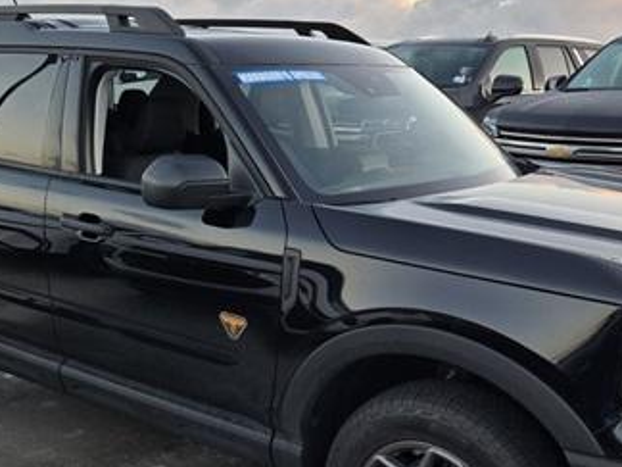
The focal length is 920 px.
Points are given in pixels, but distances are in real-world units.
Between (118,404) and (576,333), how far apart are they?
191 centimetres

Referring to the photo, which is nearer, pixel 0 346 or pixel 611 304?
pixel 611 304

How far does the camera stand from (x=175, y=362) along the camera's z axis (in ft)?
10.9

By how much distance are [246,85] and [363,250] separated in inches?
34.4

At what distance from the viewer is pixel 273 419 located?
3085mm

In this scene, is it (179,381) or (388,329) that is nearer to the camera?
(388,329)

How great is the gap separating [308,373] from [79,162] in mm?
1375

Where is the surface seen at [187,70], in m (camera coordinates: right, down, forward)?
(-0.45, -0.59, 3.38)

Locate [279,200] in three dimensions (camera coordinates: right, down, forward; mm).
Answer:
(-104, -107, 3047)

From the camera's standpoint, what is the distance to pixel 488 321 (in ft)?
8.32

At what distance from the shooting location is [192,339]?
3248 millimetres

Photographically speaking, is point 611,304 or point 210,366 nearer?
point 611,304

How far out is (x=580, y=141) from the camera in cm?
684

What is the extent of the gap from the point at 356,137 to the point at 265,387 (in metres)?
1.00

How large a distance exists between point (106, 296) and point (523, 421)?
1.67 m

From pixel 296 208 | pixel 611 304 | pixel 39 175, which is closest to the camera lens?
pixel 611 304

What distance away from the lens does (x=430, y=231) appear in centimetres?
276

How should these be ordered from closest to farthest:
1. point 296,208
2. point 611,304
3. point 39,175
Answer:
point 611,304 < point 296,208 < point 39,175

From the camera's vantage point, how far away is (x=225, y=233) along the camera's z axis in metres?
3.11

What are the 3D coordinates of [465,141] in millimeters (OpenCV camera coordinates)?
(635, -378, 3801)

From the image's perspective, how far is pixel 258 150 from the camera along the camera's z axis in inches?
124

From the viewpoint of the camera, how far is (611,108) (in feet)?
22.7

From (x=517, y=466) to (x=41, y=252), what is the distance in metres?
2.13
